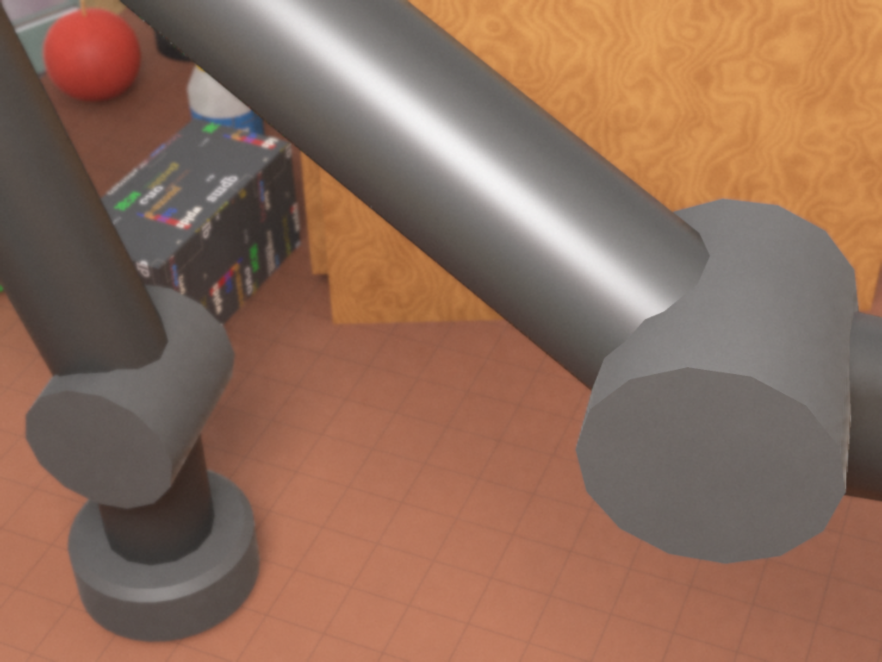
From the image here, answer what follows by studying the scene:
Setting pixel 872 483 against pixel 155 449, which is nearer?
pixel 872 483

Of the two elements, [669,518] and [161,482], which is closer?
[669,518]

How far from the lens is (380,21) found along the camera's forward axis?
14.76 inches

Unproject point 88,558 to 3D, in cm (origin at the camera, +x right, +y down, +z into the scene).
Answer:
(-15.6, 10.1, 65.3)

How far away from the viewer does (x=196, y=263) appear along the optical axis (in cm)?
78.6

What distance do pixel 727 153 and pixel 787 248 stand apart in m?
0.40

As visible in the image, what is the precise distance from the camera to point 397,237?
793 millimetres

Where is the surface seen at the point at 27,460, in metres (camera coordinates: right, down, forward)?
(-0.210, 0.066, 0.751)

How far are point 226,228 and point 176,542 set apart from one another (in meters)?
0.22

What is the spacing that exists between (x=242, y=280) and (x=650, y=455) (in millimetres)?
511

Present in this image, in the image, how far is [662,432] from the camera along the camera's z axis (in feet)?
1.15

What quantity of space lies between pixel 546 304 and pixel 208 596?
333 millimetres

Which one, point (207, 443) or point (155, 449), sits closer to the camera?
point (155, 449)

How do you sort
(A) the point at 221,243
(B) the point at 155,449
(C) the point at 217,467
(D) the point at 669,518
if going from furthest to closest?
(A) the point at 221,243, (C) the point at 217,467, (B) the point at 155,449, (D) the point at 669,518

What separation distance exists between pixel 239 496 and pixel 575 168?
0.36 meters

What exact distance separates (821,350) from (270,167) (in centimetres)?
52.3

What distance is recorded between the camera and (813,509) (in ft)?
1.16

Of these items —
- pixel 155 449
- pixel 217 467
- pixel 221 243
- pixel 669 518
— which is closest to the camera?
pixel 669 518

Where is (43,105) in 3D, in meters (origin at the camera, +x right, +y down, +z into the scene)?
(-0.145, -0.082, 0.538)

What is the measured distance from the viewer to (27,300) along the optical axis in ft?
1.85

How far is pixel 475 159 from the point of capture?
36.5 cm

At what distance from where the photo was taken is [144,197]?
0.80 metres

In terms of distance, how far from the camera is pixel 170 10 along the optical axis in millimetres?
385
